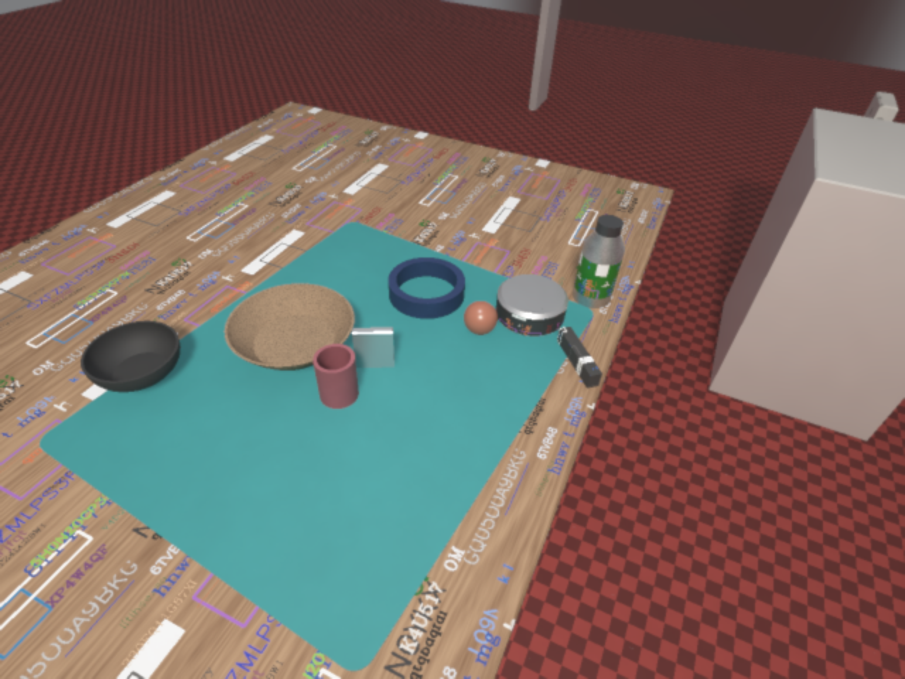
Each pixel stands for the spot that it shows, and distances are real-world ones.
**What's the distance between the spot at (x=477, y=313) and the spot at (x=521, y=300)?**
approx. 2 inches

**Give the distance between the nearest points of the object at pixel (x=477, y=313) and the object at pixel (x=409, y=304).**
approx. 1 inch

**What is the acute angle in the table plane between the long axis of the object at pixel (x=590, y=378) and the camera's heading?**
approx. 18 deg

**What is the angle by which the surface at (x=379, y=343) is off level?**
approx. 90 deg

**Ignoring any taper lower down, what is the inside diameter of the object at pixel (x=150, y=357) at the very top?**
approx. 3 inches

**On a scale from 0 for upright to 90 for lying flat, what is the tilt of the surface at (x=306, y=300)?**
approx. 39 deg

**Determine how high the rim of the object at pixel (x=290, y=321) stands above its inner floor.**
approx. 1 inch

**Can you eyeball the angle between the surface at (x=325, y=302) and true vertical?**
approx. 38 deg

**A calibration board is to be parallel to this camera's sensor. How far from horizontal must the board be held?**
approx. 47 deg

